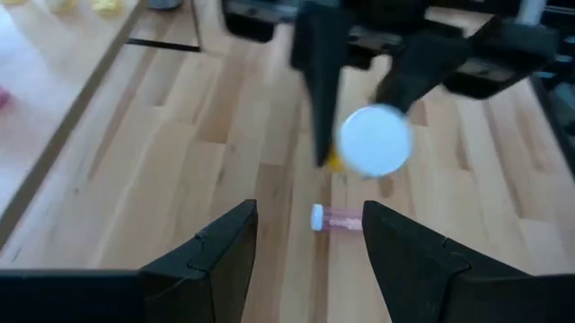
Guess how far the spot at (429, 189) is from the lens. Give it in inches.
Around 13.7 in.
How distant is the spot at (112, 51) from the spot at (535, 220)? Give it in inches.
Around 18.5 in.
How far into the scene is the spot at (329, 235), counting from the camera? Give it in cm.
Around 31.0 cm.
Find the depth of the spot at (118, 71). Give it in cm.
Around 40.2 cm.
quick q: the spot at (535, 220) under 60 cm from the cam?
Yes.
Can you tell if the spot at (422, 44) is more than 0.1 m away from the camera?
Yes.
